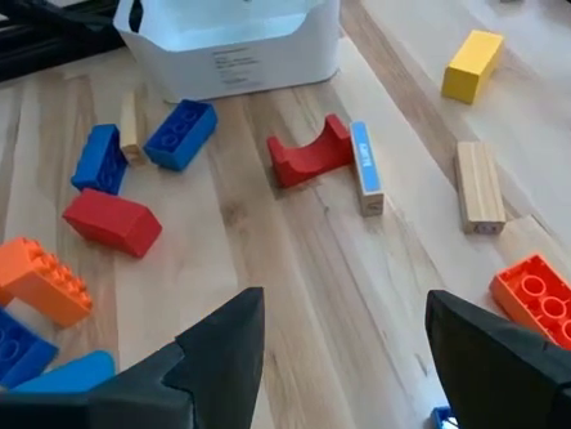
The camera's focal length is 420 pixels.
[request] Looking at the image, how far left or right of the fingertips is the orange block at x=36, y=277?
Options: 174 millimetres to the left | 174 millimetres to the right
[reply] 174 millimetres to the left
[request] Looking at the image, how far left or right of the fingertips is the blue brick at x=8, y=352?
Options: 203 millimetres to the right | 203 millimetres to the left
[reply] 203 millimetres to the left
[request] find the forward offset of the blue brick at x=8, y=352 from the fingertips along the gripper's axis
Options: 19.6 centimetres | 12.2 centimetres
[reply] 12.2 centimetres
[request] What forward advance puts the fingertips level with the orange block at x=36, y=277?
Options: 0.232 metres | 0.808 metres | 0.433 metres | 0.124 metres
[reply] 0.124 metres
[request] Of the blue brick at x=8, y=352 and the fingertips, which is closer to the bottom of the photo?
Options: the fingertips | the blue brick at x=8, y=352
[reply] the blue brick at x=8, y=352
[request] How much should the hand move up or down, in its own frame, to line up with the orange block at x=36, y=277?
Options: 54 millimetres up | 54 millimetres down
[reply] 54 millimetres down
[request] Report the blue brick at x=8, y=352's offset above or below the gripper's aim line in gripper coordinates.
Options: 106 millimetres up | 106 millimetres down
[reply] 106 millimetres down
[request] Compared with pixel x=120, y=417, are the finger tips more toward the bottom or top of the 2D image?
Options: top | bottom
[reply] top
